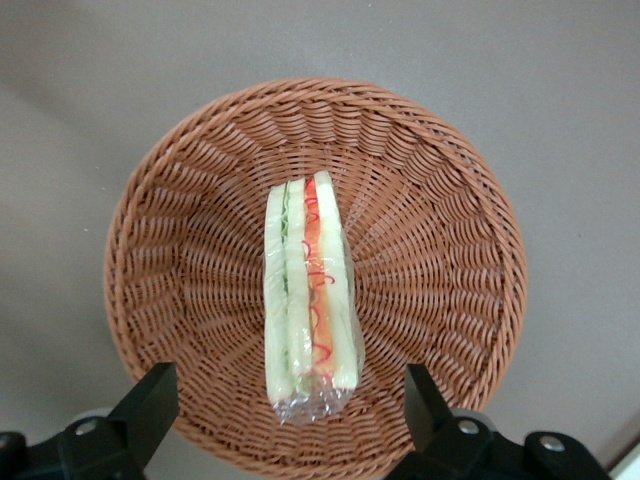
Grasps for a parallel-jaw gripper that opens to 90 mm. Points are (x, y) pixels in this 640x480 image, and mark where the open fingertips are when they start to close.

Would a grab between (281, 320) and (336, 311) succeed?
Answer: No

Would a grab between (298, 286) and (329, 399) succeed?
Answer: No

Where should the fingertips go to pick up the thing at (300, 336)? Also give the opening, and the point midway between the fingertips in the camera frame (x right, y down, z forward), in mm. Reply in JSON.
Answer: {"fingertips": [[246, 325], [373, 305]], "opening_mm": 75, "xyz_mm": [-8, 41, 224]}

